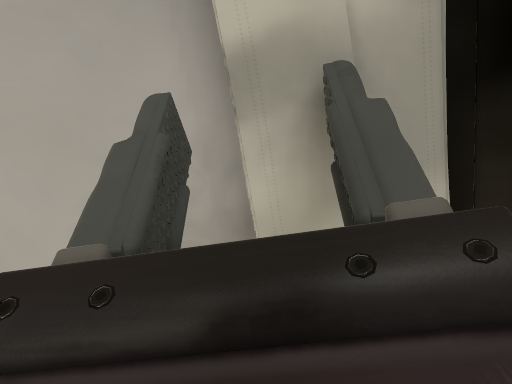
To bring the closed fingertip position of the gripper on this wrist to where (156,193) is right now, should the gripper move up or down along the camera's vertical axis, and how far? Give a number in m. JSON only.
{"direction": "down", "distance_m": 0.031}

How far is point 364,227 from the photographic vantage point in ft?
0.220

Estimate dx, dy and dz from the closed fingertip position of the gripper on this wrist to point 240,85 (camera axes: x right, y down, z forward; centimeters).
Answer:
(-0.5, -1.4, 1.6)

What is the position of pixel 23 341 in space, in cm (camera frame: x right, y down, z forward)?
(-3.7, 2.4, 6.3)

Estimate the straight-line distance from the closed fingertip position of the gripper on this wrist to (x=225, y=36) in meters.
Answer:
0.036

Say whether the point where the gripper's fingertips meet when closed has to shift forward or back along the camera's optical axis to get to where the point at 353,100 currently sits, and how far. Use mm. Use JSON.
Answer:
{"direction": "back", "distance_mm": 36}

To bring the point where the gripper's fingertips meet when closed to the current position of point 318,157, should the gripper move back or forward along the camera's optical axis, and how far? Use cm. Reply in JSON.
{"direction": "forward", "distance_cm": 2.3}

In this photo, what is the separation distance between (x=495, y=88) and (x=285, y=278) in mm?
193

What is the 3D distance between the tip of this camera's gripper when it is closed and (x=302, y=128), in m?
0.029

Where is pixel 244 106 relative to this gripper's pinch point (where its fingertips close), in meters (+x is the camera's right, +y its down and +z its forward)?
(-0.004, -0.006, 0.019)

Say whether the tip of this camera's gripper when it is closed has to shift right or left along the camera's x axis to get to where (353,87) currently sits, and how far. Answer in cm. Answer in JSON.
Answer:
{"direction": "right", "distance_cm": 3.1}

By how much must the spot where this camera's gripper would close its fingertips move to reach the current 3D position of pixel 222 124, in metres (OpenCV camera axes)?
(-0.018, -0.007, 0.074)

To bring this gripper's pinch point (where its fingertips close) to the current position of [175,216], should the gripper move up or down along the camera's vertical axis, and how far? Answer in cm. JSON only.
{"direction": "down", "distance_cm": 3.9}

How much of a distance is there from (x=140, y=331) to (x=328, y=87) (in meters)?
0.099

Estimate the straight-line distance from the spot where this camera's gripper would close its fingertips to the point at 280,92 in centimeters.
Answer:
2.2

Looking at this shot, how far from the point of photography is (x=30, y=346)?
62mm

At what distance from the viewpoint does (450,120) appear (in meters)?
0.208

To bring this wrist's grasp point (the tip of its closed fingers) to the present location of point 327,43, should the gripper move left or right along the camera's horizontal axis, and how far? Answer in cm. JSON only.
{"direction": "right", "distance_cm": 3.0}

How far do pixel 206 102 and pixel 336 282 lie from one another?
177 mm

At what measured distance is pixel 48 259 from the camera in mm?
266
